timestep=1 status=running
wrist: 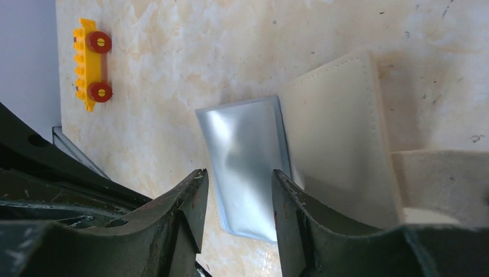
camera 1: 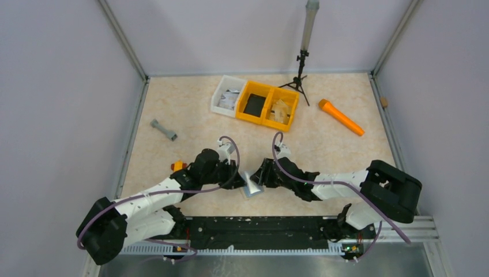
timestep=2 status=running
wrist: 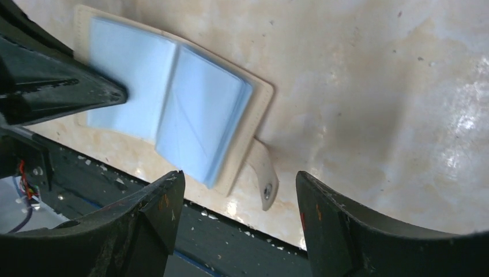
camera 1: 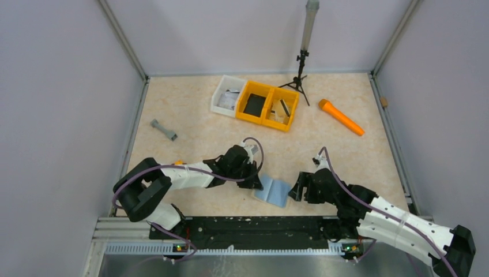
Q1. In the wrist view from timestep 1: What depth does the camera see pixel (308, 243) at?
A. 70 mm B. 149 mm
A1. A. 70 mm

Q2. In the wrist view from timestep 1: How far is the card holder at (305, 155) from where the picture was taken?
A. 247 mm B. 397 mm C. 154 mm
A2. C. 154 mm

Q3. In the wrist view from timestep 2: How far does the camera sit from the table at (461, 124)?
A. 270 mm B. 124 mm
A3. B. 124 mm

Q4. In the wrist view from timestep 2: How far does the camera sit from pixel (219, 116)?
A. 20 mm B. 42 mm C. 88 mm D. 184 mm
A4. D. 184 mm

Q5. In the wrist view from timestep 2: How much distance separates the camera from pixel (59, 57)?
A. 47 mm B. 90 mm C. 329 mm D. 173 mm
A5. D. 173 mm

